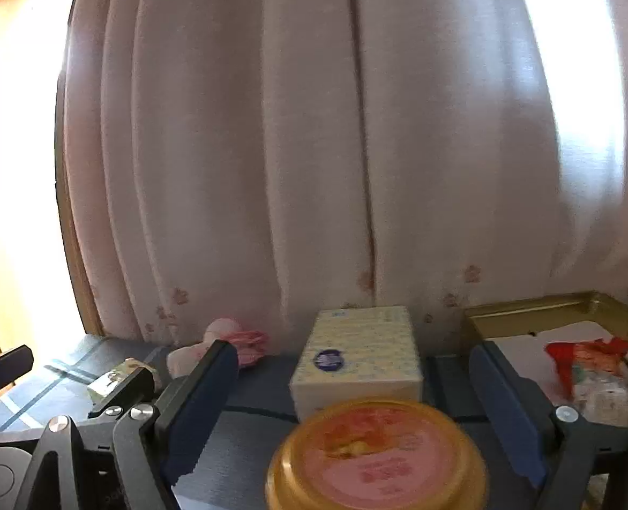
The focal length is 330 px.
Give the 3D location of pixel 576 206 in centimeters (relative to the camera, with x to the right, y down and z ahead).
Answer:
(26.2, -5.0, 25.2)

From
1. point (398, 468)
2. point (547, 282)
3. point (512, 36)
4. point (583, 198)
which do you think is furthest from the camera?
point (547, 282)

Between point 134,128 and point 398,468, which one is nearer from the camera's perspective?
point 398,468

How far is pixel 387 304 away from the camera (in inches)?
12.85

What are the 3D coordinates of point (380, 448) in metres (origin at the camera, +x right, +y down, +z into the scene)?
(0.032, 0.101, 0.148)

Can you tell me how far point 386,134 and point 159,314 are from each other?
1.049 feet

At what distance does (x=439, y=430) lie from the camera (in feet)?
0.500

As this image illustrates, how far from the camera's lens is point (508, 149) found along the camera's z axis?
24.6 cm

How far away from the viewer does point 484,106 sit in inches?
9.42

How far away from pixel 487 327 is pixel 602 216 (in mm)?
179

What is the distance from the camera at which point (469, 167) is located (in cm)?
26.4

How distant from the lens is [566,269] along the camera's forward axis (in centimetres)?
27.7

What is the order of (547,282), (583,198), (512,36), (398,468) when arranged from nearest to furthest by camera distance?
(398,468) < (512,36) < (583,198) < (547,282)

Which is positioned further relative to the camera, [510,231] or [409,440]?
[510,231]

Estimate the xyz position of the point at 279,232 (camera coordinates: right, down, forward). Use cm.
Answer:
(-3.3, -2.1, 31.0)

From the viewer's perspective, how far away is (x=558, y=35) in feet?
0.694

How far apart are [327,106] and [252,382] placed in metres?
0.265

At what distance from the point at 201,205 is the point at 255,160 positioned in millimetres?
69

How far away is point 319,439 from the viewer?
0.159m

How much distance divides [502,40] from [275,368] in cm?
38.5

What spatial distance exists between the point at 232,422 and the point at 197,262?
0.165m

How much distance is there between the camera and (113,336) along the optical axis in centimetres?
38.9

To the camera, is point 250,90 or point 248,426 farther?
point 250,90
